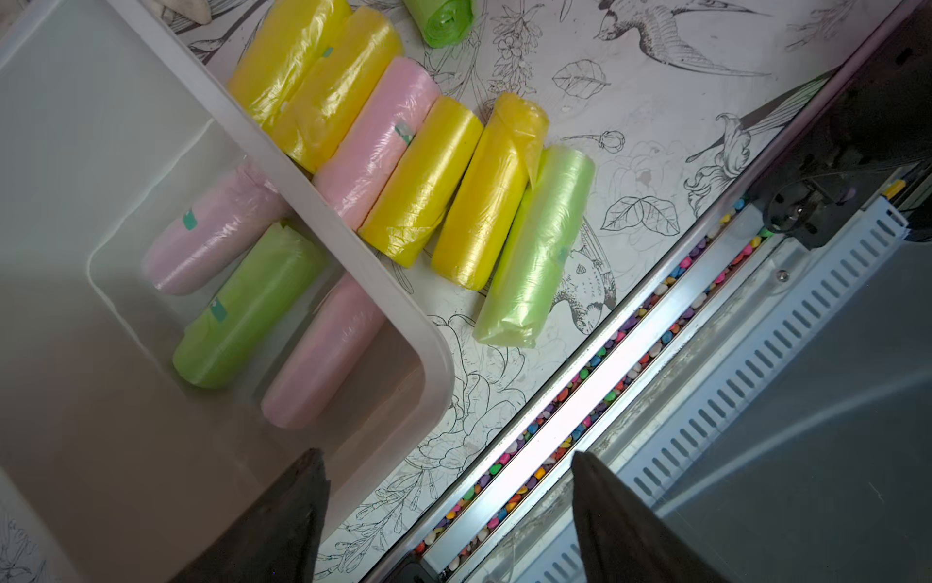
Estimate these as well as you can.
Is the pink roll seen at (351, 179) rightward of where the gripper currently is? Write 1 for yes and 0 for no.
0

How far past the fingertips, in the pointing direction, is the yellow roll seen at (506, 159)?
20.1 cm

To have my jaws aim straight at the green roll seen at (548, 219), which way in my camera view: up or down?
up

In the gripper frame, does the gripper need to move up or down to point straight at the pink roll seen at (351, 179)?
up

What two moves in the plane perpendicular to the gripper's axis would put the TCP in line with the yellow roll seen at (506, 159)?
4.2 cm right, then 5.7 cm up

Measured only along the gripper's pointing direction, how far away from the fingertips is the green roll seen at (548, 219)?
18.2 cm

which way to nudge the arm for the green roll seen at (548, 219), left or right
right

